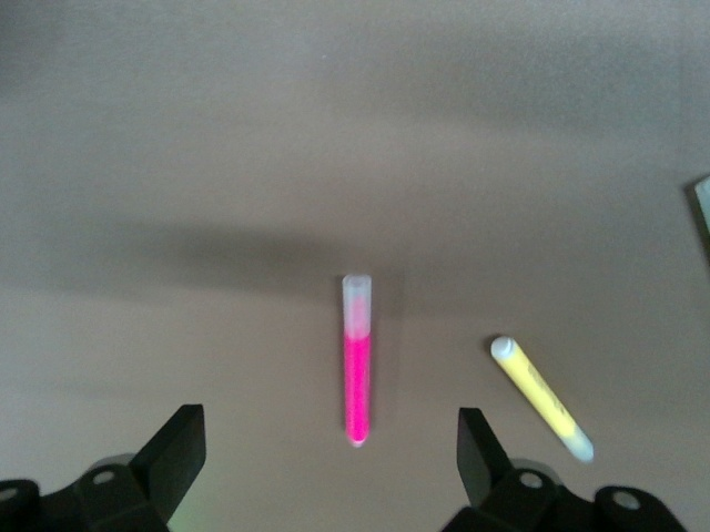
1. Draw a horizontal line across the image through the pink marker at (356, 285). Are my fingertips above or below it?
below
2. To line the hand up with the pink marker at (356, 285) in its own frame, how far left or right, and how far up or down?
9 millimetres right; 47 millimetres up
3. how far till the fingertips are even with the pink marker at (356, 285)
78 millimetres
